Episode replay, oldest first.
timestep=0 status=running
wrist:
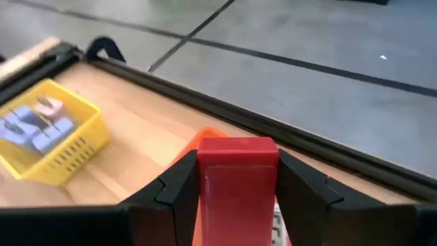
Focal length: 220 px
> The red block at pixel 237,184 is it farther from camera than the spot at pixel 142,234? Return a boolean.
True
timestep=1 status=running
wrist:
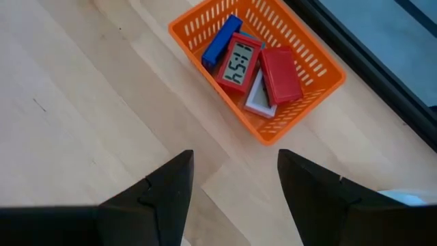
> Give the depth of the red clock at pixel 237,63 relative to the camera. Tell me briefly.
24.1cm.
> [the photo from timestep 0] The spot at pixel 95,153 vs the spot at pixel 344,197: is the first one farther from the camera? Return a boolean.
True
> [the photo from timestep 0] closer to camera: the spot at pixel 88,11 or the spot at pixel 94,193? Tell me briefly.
The spot at pixel 94,193, by the look of it.
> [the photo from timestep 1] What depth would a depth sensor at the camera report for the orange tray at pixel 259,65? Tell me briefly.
26.2cm from the camera.
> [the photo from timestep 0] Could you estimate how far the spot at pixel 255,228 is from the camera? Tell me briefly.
Looks like 9.8cm.
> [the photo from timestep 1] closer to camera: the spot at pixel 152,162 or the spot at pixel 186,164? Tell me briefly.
Should be the spot at pixel 186,164.
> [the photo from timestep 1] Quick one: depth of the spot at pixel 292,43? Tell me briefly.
The depth is 24.4cm.
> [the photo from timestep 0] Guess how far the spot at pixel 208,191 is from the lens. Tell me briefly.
Looks like 9.3cm.
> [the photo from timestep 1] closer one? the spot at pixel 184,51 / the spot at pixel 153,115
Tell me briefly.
The spot at pixel 184,51 is the nearer one.
